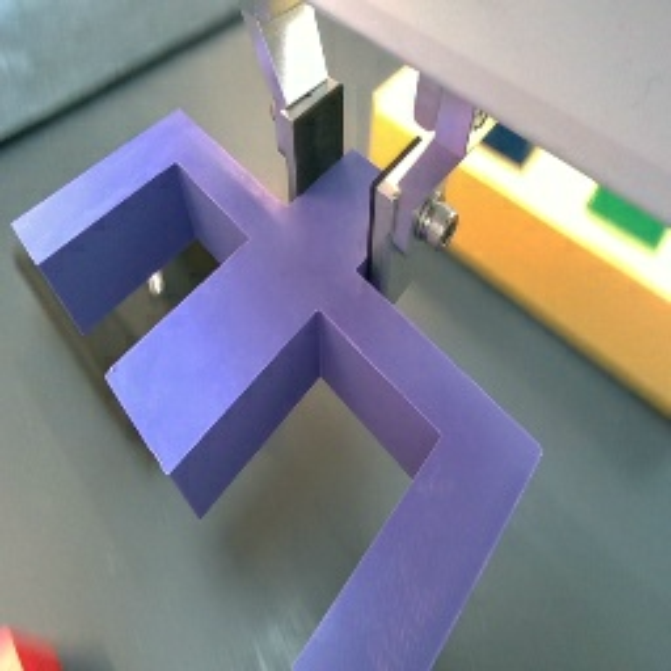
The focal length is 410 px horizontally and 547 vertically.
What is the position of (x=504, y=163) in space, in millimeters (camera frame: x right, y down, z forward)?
(104, -76, 239)

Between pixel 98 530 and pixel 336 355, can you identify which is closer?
pixel 336 355

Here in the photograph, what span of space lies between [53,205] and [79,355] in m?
0.070

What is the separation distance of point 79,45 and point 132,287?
0.284 metres

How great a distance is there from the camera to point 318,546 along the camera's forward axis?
19.3 centimetres

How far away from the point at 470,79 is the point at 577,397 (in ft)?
0.682

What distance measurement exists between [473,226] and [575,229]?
59mm

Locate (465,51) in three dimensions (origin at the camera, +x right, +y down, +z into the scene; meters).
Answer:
(0.023, -0.036, 0.069)

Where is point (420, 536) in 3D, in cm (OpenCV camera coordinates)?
(2.2, 3.5, 9.6)

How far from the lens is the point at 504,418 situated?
0.358ft

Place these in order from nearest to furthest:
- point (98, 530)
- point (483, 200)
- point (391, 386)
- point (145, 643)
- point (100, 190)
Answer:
point (391, 386)
point (100, 190)
point (145, 643)
point (98, 530)
point (483, 200)

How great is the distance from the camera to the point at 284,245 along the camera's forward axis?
0.448ft

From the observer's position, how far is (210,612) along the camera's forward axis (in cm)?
18.0

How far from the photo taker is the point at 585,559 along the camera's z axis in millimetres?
191

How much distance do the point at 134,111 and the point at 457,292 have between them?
0.297 meters

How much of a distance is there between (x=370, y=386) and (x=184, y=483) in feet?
0.185

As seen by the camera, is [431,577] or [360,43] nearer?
[431,577]

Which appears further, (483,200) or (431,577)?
(483,200)

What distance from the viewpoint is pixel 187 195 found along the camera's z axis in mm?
165

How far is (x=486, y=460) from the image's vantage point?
4.09 inches

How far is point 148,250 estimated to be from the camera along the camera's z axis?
0.167m

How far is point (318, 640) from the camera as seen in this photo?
0.282ft

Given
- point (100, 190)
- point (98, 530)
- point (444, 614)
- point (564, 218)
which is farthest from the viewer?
point (564, 218)
